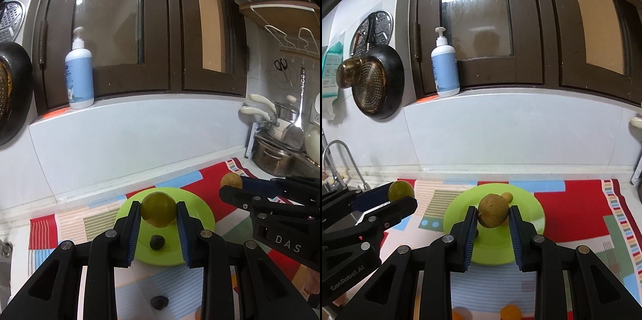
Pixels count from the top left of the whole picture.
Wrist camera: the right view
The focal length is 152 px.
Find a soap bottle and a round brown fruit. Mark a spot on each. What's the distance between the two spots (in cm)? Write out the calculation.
Soap bottle: at (445, 71), depth: about 28.3 cm
Round brown fruit: at (493, 213), depth: about 10.9 cm
Difference in the image plane: about 27.9 cm
Depth difference = 28.3 - 10.9 = 17.4 cm
Straight-line distance = sqrt(difference in the image plane^2 + depth difference^2) = sqrt(27.9^2 + 17.4^2) = 32.9 cm
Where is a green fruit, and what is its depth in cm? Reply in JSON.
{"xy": [400, 190], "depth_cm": 12.5}
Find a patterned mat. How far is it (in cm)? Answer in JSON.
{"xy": [576, 209], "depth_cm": 32.3}
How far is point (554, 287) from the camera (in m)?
0.043
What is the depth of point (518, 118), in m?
0.329
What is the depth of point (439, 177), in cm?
43.2
